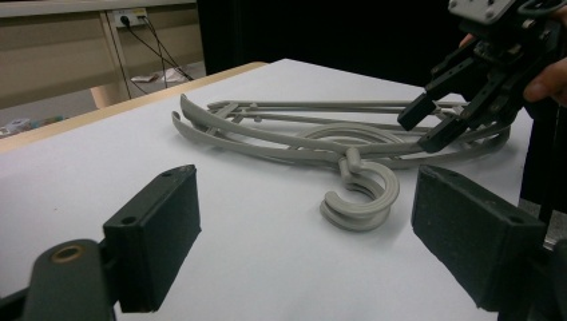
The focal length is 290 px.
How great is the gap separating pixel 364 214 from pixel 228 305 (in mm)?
128

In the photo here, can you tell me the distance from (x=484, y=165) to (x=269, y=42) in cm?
117.9

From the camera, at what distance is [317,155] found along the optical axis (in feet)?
1.03

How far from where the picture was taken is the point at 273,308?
0.19m

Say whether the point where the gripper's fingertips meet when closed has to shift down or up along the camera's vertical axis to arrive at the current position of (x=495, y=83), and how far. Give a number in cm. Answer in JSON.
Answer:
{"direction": "up", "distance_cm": 7.5}

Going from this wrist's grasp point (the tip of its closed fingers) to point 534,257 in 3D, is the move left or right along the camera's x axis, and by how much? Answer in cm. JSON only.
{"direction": "right", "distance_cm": 4.7}

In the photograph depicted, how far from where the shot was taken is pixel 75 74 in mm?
1418

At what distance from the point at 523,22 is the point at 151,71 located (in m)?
1.75

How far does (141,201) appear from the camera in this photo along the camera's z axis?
74mm

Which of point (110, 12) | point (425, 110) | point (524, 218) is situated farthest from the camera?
point (110, 12)

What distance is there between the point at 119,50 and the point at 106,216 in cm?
152.3

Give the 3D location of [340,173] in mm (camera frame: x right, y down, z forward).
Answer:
(63, 14, 322)

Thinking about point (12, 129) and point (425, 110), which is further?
point (12, 129)

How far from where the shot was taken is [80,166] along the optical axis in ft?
1.07

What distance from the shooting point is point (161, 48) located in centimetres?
161.5

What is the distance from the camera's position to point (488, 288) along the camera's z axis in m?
0.07

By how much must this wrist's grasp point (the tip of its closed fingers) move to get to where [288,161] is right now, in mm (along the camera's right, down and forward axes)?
(-4, -7, 223)

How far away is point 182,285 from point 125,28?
5.360 feet

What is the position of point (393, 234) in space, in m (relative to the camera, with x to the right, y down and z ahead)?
(0.095, 0.064, 0.250)

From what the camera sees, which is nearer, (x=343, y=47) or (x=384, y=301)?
(x=384, y=301)

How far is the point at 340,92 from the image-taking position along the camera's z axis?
0.52 metres

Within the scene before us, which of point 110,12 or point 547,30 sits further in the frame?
point 110,12

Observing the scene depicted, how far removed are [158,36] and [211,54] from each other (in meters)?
0.38

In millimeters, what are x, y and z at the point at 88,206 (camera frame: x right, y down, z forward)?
(-185, 43, 273)

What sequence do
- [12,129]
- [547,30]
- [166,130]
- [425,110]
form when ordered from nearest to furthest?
1. [547,30]
2. [425,110]
3. [166,130]
4. [12,129]

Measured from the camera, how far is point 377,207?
24.7 cm

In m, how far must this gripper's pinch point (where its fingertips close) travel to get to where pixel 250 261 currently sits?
0.14
